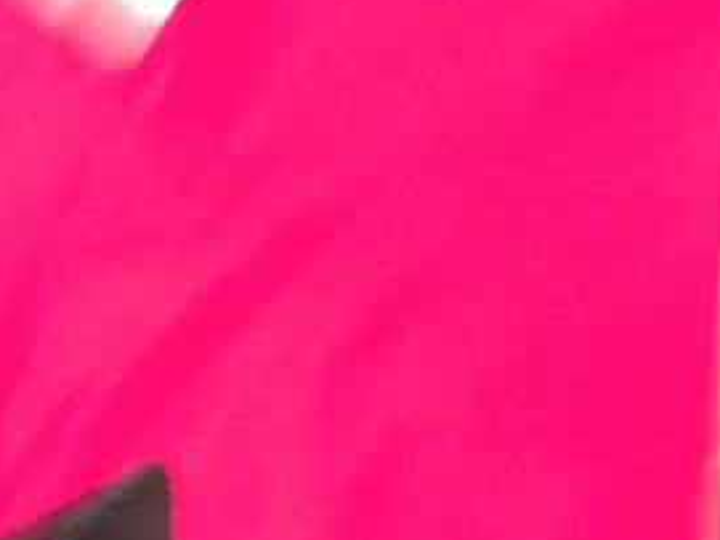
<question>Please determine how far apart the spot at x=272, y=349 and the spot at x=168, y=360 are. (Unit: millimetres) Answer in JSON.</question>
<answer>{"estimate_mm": 31}</answer>
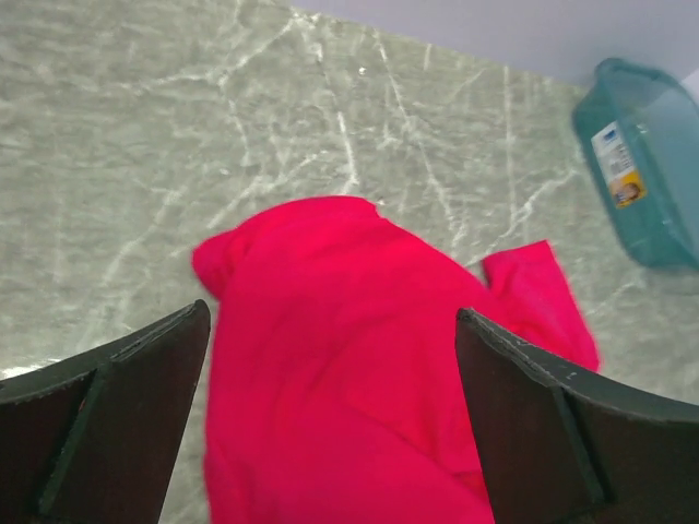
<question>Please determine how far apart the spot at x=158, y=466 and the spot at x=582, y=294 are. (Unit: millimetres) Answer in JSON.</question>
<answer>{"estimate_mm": 587}</answer>
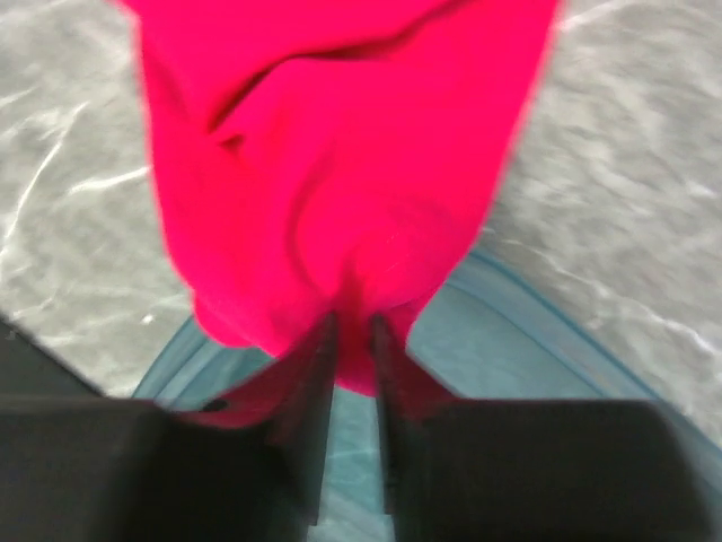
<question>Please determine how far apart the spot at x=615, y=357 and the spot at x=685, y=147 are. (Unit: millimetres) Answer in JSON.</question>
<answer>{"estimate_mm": 121}</answer>
